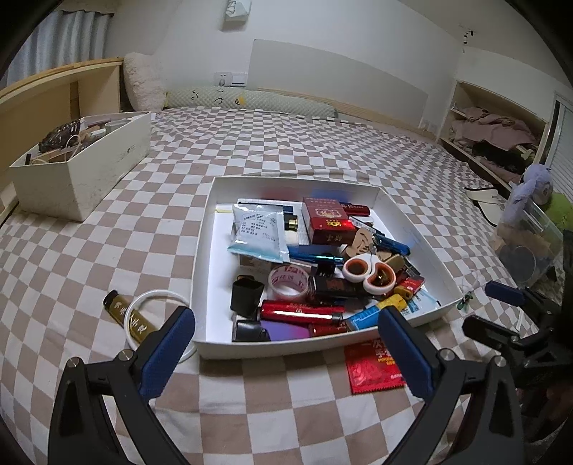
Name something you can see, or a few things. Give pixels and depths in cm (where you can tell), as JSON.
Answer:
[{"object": "bed", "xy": [251, 150], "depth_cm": 53.4}, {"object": "white ring", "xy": [143, 304]}, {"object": "gold tube", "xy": [129, 317], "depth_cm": 16.9}]

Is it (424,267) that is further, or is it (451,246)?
(451,246)

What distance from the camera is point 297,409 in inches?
5.90

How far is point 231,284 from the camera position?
0.24m

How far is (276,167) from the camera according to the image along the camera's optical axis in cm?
47.4

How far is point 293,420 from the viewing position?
0.466 feet

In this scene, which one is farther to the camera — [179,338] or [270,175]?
[270,175]

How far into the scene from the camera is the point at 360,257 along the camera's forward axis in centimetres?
25.4

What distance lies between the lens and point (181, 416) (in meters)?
0.12

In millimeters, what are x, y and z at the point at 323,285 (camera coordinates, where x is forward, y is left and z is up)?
(212, -38, -40)

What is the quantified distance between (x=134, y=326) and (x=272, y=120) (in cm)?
87.5

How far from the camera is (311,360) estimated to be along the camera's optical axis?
0.19 m

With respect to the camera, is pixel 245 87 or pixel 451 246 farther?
pixel 245 87

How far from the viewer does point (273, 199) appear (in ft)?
1.21

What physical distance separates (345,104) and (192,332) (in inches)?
53.22

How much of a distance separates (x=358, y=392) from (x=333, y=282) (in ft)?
0.38

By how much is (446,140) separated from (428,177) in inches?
39.61

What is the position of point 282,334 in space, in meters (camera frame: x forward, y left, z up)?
(0.187, 0.002, -0.080)
